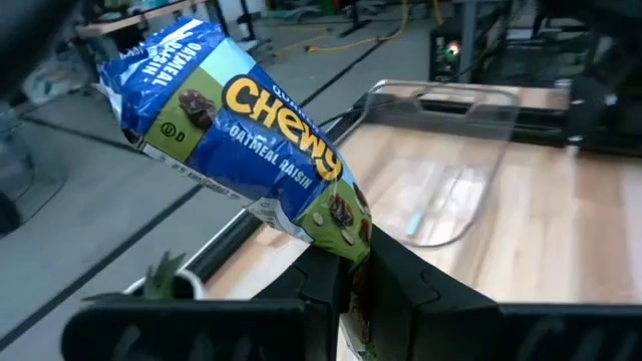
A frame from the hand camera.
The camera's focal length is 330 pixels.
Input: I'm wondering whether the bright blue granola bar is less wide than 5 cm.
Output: yes
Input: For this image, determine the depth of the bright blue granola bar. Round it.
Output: 7 cm
